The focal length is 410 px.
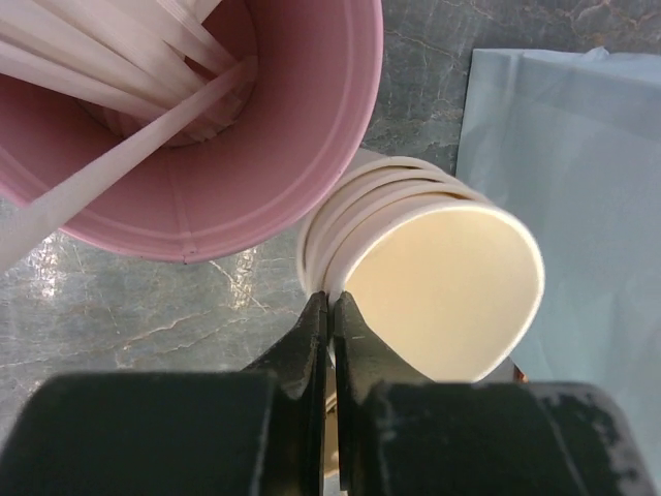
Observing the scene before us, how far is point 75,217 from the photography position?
0.099 meters

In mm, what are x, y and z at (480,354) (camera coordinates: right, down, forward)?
(62, 46, 174)

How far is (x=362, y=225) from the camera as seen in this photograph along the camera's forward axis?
141 millimetres

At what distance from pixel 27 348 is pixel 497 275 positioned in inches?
11.24

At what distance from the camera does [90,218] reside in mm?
103

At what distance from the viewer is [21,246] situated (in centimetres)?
8.0

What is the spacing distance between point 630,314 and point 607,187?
55 mm

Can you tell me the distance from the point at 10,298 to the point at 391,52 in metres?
0.286

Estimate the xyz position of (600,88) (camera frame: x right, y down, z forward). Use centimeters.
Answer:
(12.2, -7.5, 18.6)

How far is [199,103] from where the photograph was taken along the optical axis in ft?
0.537

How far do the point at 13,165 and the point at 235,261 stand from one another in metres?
0.193

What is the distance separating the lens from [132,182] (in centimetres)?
14.3

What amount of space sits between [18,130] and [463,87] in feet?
0.923

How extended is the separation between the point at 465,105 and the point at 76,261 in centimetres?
29.2

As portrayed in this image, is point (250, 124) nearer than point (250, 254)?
Yes

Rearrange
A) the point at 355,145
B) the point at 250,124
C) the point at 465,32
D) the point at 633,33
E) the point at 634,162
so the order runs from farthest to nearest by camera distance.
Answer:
the point at 633,33, the point at 465,32, the point at 250,124, the point at 634,162, the point at 355,145

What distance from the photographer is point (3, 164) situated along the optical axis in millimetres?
97

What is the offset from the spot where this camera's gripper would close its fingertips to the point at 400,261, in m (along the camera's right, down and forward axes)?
(0.033, -0.012, 0.053)

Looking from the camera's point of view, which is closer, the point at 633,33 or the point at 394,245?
the point at 394,245

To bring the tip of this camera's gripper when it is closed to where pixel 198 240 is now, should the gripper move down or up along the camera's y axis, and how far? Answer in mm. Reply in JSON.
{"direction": "up", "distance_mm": 21}

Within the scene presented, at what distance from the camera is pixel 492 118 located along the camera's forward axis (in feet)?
0.904

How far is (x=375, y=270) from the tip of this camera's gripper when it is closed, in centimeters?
6.0

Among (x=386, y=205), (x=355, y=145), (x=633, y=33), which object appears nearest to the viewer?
(x=355, y=145)

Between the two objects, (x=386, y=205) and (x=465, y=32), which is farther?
(x=465, y=32)

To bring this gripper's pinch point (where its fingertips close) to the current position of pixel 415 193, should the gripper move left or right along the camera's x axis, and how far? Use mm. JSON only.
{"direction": "right", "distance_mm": 30}

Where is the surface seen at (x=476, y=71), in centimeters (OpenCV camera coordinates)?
(10.1, -12.8, 28.9)

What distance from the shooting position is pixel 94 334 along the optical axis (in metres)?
0.271
